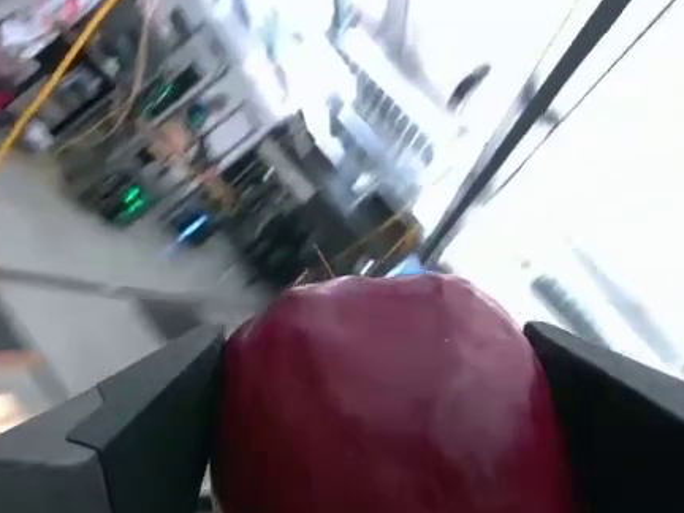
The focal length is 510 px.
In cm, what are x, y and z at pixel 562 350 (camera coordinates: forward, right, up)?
(9.0, 3.8, -1.6)

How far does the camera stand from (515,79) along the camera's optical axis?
323.5cm

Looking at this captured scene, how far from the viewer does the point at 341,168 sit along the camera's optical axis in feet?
16.759

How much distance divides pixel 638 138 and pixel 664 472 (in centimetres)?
309.9

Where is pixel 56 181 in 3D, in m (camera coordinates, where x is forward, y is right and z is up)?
(4.029, -2.305, 0.607)

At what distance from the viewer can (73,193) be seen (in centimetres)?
416.4

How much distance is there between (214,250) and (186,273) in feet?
1.195

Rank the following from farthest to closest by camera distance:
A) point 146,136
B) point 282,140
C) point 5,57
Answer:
point 282,140 → point 146,136 → point 5,57

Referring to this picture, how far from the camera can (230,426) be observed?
8.6cm

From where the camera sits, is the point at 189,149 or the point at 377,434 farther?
the point at 189,149

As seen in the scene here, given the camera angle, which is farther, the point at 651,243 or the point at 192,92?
the point at 192,92

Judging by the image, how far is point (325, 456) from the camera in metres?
0.074

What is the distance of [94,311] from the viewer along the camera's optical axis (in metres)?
3.151

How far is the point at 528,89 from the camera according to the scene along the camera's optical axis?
189.2cm

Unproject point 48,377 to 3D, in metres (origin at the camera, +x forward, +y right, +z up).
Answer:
(2.354, -1.389, -0.573)

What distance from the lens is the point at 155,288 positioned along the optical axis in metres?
4.317

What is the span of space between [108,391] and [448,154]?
452.3 centimetres

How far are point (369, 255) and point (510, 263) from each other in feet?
4.761

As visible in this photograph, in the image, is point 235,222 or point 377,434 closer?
point 377,434

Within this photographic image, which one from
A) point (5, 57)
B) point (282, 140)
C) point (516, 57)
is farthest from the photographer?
point (282, 140)

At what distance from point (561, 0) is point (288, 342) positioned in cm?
293.4

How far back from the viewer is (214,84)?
4.794m

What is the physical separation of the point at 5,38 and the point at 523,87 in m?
3.637
